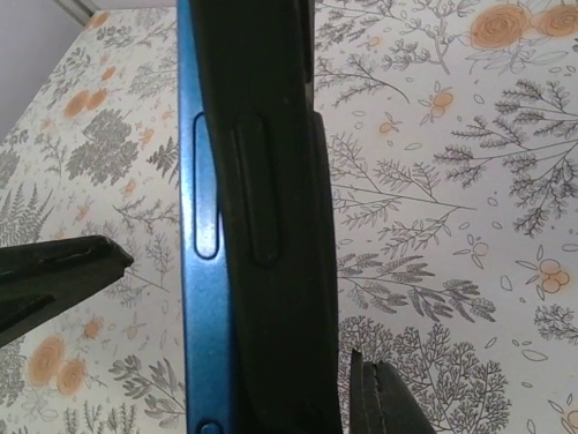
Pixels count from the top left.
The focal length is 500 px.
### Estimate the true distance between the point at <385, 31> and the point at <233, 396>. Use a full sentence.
From the point at <385, 31> to the point at <233, 396> it is 37 cm.

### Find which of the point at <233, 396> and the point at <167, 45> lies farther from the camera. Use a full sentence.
Of the point at <233, 396> and the point at <167, 45>, the one with the larger depth is the point at <167, 45>.

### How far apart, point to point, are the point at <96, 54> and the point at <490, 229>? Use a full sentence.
The point at <96, 54> and the point at <490, 229> are 57 cm apart.

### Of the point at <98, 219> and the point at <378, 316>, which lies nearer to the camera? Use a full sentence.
Of the point at <98, 219> and the point at <378, 316>, nearest the camera position is the point at <378, 316>.

